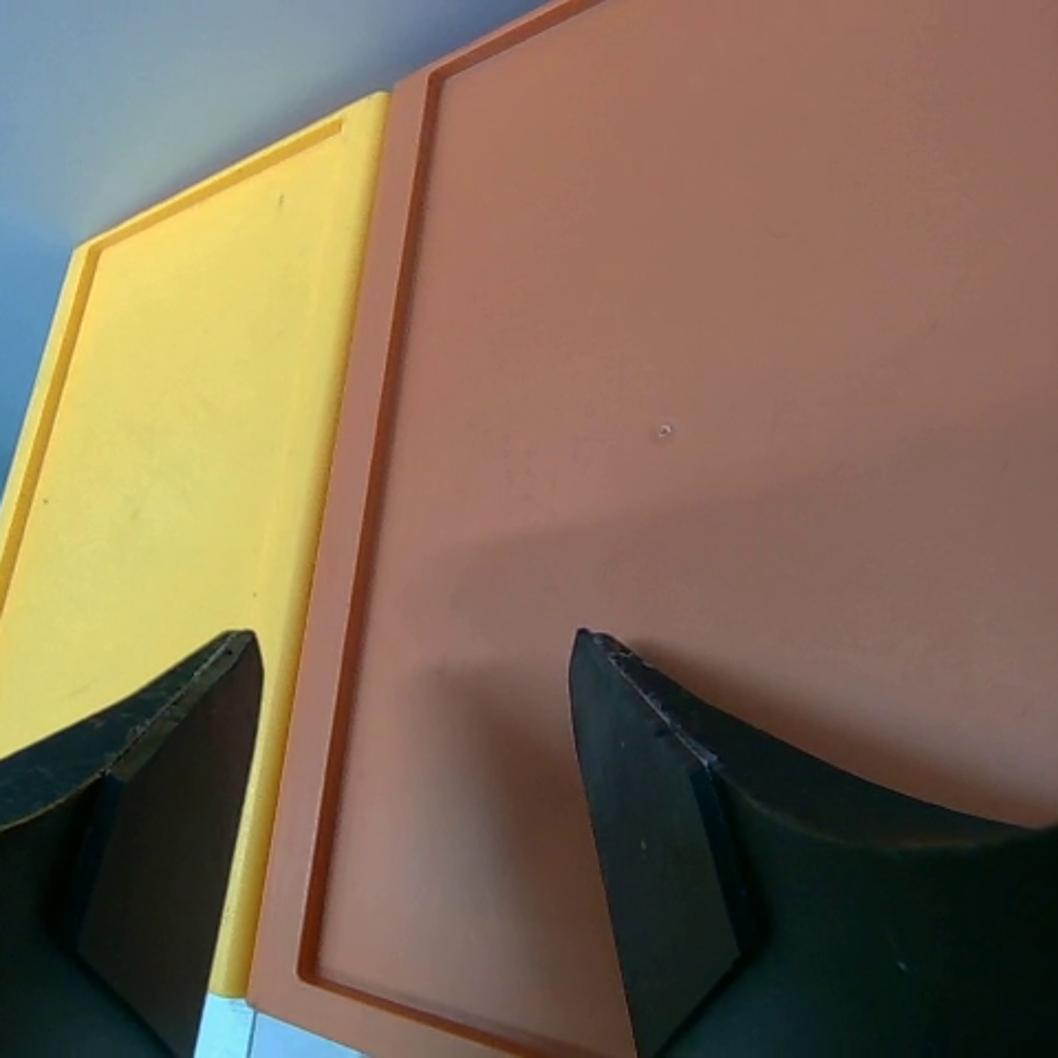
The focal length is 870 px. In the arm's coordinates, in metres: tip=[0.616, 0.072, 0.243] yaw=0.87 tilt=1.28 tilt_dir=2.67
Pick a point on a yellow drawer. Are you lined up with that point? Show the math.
Yellow drawer: pixel (164, 494)
Where the gripper would land if lowered straight down: (521, 676)
Gap right in the picture: about -0.120 m
Gap up in the picture: about 0.068 m
Picture right, in the arm's axes = (cos(yaw), sin(yaw)) = (cos(0.87), sin(0.87)) = (0.645, 0.764)
Picture up, in the arm's axes = (-sin(yaw), cos(yaw)) = (-0.764, 0.645)
Move = gap right * picture right + gap up * picture up = -0.120 * (0.645, 0.764) + 0.068 * (-0.764, 0.645) = (-0.129, -0.048) m
New position = tip + move = (0.616, 0.072) + (-0.129, -0.048) = (0.487, 0.024) m
Distance to move = sqrt((-0.129)^2 + (-0.048)^2) = 0.138 m
Lined up (within 0.02 m)? 0.138 >= 0.02, so no
